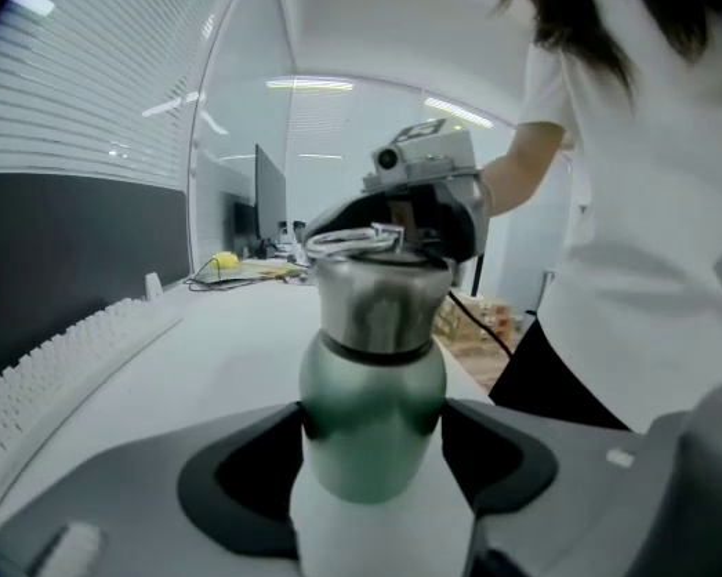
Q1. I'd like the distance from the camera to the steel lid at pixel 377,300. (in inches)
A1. 3.0 inches

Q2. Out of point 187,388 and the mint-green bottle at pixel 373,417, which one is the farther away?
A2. Point 187,388

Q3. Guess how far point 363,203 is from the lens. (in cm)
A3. 15.5 centimeters

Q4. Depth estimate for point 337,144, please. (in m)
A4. 1.526 meters

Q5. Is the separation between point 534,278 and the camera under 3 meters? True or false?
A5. True

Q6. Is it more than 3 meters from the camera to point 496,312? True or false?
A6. False

